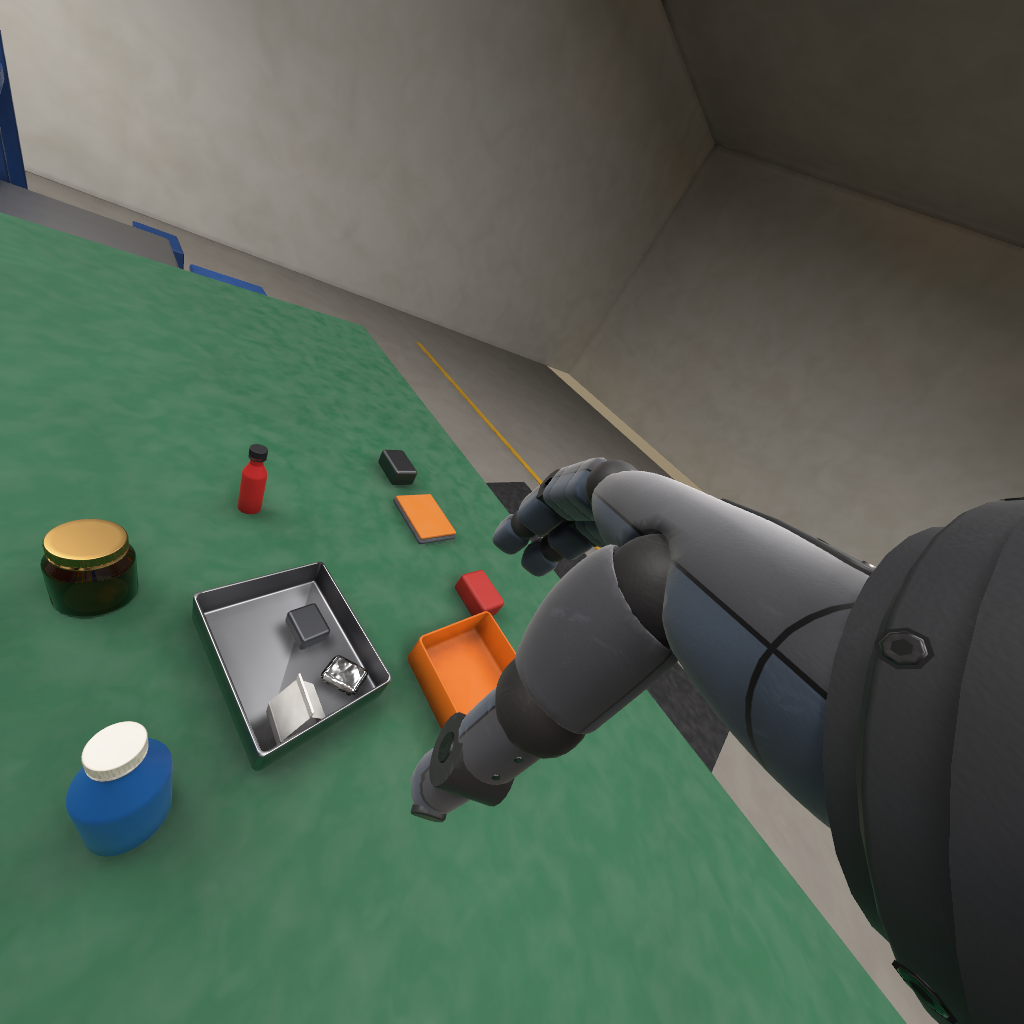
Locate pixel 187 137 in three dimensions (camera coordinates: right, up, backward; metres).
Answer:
(-2.684, 3.098, -2.986)

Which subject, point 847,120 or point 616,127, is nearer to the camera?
point 847,120

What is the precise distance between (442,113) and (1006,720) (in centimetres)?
565.8

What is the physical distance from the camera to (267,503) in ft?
2.15

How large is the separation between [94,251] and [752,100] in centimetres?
718.6

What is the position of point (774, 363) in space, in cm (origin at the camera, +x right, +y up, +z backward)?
(408.3, 231.0, -561.6)

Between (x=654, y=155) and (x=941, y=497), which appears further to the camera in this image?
(x=654, y=155)

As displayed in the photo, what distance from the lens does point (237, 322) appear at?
104.4 centimetres

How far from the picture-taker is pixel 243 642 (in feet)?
1.57

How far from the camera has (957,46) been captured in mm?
2825

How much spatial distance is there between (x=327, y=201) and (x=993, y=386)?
7.81 metres

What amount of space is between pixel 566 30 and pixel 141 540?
625.9cm

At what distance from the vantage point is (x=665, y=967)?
45.8 cm

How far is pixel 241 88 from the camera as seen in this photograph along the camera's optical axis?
296.3 centimetres

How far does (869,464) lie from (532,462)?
195.64 inches

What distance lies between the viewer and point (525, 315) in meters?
6.25

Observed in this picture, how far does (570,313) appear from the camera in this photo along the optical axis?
22.344 ft

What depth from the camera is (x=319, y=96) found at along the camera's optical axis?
10.576 feet

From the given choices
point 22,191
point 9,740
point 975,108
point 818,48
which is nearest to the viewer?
point 9,740

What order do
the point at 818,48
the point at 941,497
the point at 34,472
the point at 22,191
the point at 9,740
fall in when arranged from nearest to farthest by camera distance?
the point at 9,740, the point at 34,472, the point at 22,191, the point at 818,48, the point at 941,497

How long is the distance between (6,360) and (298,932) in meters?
0.94

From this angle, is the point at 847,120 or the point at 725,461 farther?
the point at 725,461

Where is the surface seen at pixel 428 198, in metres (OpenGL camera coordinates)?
(-0.979, 3.677, -4.234)
